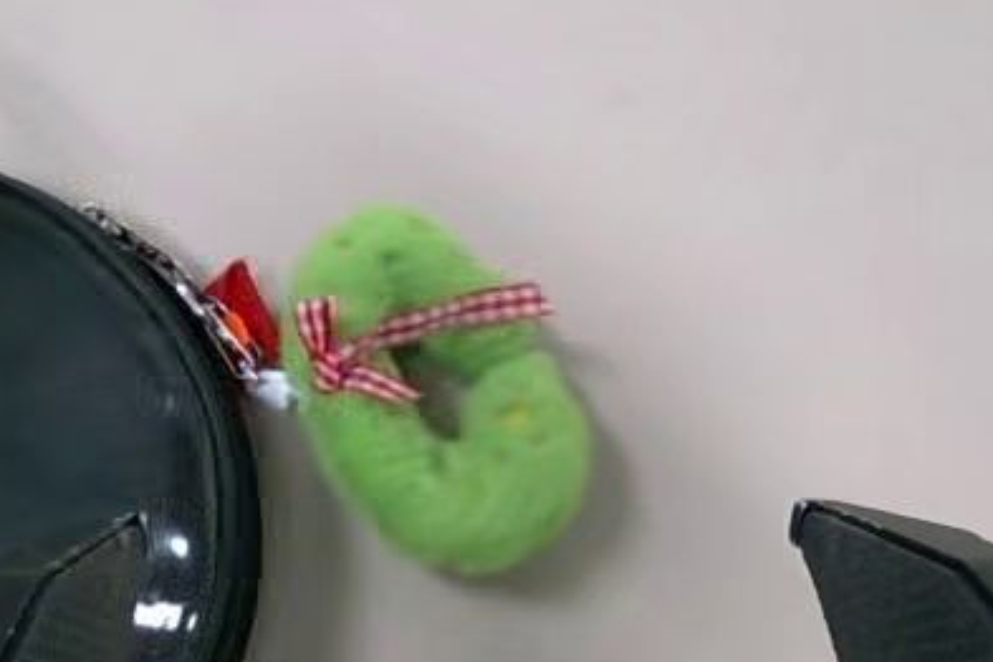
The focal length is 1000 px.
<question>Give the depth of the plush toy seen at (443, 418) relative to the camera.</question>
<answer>I'd estimate 0.200 metres.</answer>
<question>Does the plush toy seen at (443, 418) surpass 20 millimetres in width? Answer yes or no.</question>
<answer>Yes</answer>
